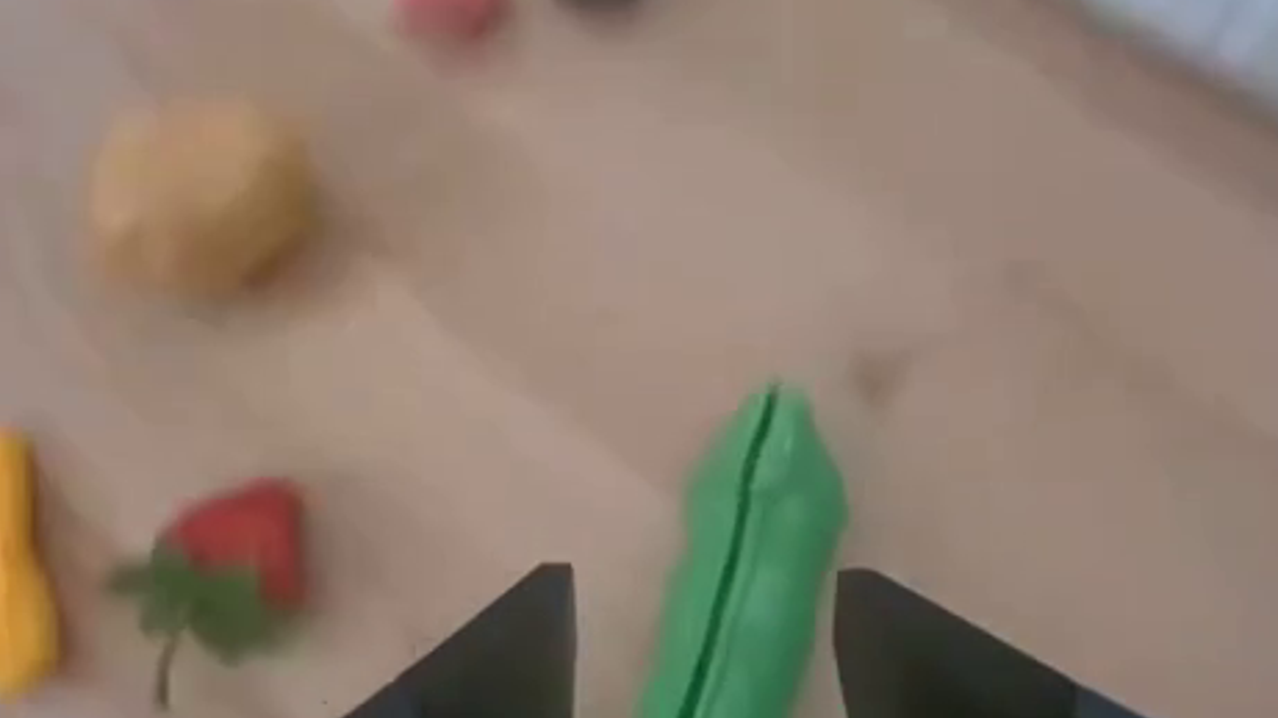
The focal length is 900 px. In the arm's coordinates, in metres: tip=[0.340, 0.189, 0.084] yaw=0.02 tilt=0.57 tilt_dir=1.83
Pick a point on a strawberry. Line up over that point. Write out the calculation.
Strawberry: pixel (214, 586)
Going straight down, the gripper lands at: (741, 602)
Error right in the image ≈ -0.118 m
Error up in the image ≈ 0.003 m
Image right, in the arm's axes = (cos(yaw), sin(yaw)) = (cos(0.02), sin(0.02)) = (1.000, 0.020)
Image up, in the arm's axes = (-sin(yaw), cos(yaw)) = (-0.020, 1.000)
Move = error right · image right + error up · image up = -0.118 · (1.000, 0.020) + 0.003 · (-0.020, 1.000) = (-0.118, 0.001) m
Goal = tip + move = (0.340, 0.189) + (-0.118, 0.001) = (0.222, 0.190) m
Distance to move = √((-0.118)² + 0.001²) = 0.118 m
Lined up already (within 0.02 m)? 0.118 ≥ 0.02, so no
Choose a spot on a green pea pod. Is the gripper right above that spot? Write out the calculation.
Green pea pod: pixel (763, 494)
Going straight down, the gripper lands at: (741, 602)
Error right in the image ≈ 0.005 m
Error up in the image ≈ 0.022 m
Image right, in the arm's axes = (cos(yaw), sin(yaw)) = (cos(0.02), sin(0.02)) = (1.000, 0.020)
Image up, in the arm's axes = (-sin(yaw), cos(yaw)) = (-0.020, 1.000)
Move = error right · image right + error up · image up = 0.005 · (1.000, 0.020) + 0.022 · (-0.020, 1.000) = (0.005, 0.022) m
Goal = tip + move = (0.340, 0.189) + (0.005, 0.022) = (0.345, 0.211) m
Distance to move = √(0.005² + 0.022²) = 0.023 m
Lined up (within 0.02 m)? 0.023 ≥ 0.02, so no
